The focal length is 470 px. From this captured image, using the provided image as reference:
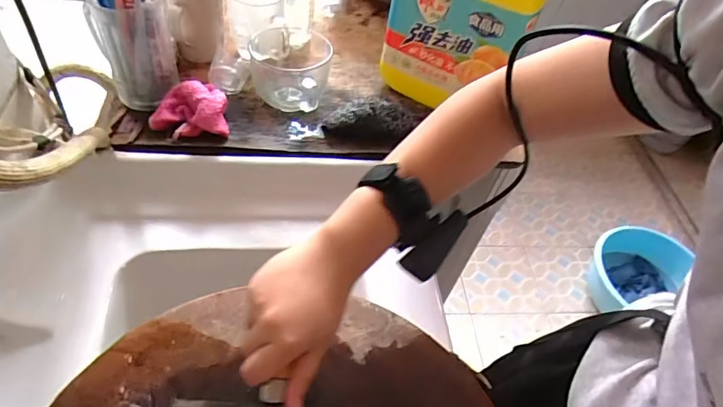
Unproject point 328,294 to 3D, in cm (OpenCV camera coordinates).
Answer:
(-2.4, 6.8, 35.3)

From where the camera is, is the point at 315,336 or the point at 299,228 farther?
the point at 299,228

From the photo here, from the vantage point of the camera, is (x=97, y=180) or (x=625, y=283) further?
(x=625, y=283)

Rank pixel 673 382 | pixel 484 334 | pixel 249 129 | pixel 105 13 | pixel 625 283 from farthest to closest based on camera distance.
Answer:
pixel 625 283, pixel 484 334, pixel 249 129, pixel 105 13, pixel 673 382

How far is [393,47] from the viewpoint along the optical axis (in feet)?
2.077

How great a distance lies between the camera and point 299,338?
33.6cm

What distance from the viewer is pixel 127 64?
543 millimetres

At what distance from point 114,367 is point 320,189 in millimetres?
278

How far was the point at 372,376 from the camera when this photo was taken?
402 mm

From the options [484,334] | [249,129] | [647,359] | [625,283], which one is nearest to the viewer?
[647,359]

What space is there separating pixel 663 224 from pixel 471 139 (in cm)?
182.9

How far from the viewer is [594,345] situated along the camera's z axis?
1.359 feet

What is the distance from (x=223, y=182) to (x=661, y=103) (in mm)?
434

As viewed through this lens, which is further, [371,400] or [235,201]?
[235,201]

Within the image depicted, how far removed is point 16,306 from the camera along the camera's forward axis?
43.6cm

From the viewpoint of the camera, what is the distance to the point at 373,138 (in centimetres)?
59.3

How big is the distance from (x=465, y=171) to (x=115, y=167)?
0.385 metres

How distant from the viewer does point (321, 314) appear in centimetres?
34.6

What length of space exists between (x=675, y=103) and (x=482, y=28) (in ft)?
1.061

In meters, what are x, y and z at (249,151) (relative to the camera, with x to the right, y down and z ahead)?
(-0.134, -0.062, 0.568)

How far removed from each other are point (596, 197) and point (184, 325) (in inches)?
71.88

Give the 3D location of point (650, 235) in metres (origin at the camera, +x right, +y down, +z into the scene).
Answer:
(1.013, 0.112, 1.661)

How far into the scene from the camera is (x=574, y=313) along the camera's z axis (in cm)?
148.9
